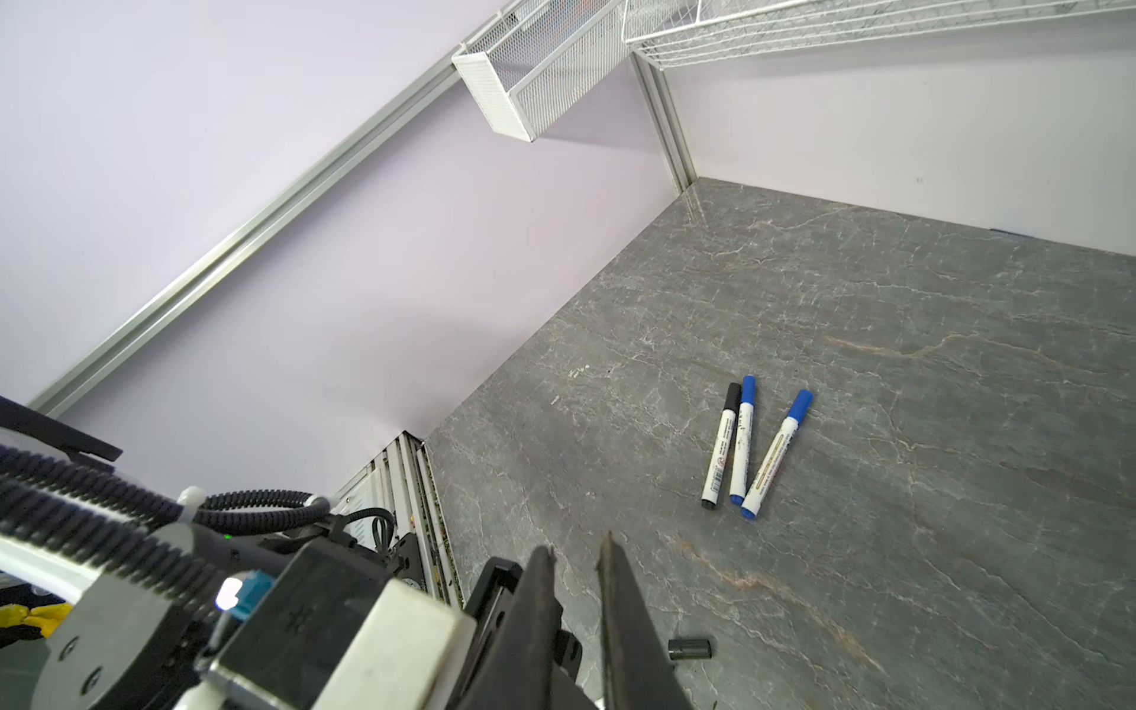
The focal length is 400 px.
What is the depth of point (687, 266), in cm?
63.9
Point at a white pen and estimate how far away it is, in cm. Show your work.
Pixel: (763, 479)
Endpoints: (745, 517), (807, 390)
Apparent span = sqrt((807 - 745)^2 + (517 - 390)^2) = 141 px
Real span: about 13.9 cm
Depth = focal length * real span / apparent span = 400 * 13.9 / 141 = 39.4 cm
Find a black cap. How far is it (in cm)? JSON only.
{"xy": [735, 388], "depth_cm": 46.1}
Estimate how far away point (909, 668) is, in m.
0.277
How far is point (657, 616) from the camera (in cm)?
37.3
